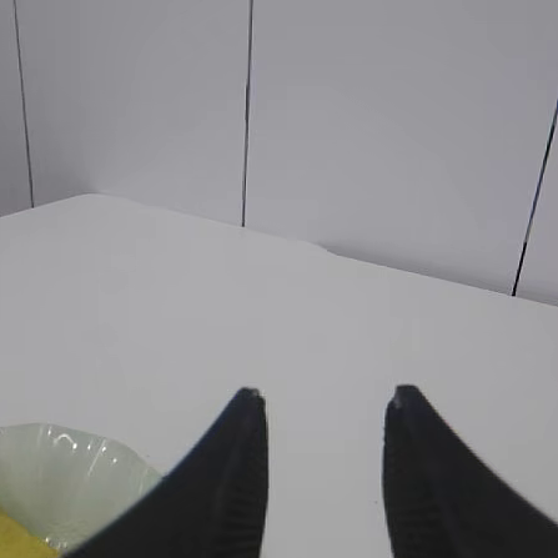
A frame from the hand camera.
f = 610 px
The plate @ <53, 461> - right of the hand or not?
No.
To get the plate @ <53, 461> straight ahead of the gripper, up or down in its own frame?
Down.
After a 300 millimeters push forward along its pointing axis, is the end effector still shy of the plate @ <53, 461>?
No.
